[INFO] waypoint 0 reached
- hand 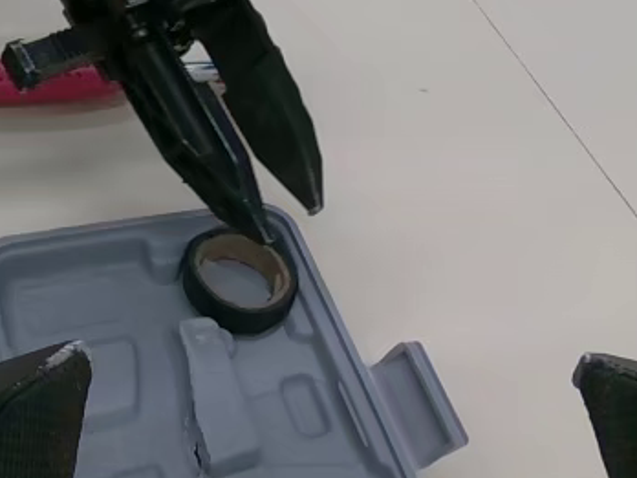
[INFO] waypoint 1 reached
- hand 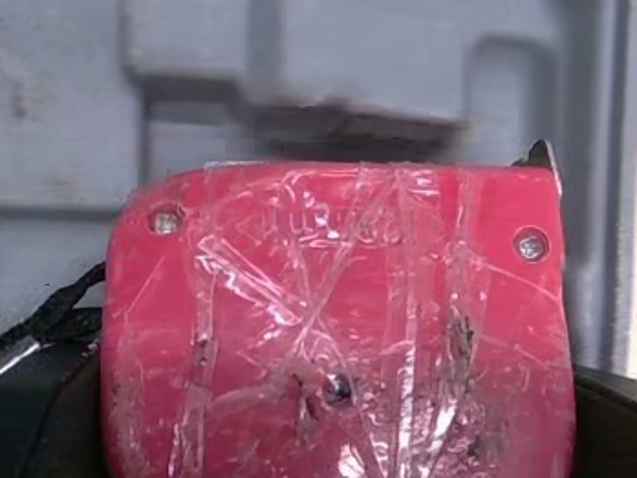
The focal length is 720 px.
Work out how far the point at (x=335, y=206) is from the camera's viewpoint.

86 millimeters

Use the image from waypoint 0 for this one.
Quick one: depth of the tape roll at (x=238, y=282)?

265 millimeters

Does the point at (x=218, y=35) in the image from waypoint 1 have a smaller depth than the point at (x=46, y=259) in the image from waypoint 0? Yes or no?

yes

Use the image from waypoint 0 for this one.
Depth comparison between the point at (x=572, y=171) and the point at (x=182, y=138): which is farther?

the point at (x=572, y=171)

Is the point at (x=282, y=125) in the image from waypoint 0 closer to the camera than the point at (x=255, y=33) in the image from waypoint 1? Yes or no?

no

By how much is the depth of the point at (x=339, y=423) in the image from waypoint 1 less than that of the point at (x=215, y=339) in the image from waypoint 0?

165 millimeters

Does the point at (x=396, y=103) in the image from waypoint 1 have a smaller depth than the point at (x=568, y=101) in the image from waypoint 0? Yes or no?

yes

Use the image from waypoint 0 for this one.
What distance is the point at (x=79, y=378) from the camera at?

95 millimeters

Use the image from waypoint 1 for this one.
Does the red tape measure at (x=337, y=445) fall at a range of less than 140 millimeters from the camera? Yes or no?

yes

